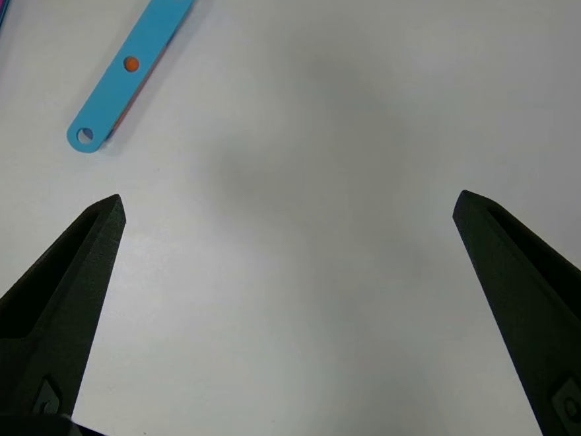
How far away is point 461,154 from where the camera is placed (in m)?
0.299

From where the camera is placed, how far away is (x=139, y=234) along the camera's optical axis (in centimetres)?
26.7

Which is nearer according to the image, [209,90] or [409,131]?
[209,90]

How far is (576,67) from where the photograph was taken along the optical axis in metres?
0.310

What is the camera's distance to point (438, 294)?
30.4cm

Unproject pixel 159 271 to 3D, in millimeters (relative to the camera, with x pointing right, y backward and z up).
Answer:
(-85, -271, -34)

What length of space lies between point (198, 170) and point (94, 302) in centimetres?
17.8

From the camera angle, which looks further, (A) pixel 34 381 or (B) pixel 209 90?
(B) pixel 209 90

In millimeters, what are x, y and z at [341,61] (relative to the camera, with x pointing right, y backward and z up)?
(32, -280, 100)

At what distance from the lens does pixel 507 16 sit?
0.298m

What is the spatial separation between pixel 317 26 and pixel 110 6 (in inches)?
5.02

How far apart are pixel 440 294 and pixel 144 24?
0.844 ft

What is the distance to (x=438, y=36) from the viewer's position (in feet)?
0.951

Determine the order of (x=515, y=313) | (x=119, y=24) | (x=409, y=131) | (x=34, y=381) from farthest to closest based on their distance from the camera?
(x=409, y=131), (x=119, y=24), (x=515, y=313), (x=34, y=381)

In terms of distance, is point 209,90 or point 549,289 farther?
point 209,90

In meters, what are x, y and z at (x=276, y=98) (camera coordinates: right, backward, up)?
(-0.009, -0.274, 0.076)

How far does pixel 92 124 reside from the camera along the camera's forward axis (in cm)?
24.4

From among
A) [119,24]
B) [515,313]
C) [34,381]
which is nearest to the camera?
[34,381]

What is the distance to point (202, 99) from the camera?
266mm

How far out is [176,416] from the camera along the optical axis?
28.1 centimetres

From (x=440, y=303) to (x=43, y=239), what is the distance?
0.267 m

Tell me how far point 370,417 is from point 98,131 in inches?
10.29

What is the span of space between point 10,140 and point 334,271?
0.720 feet
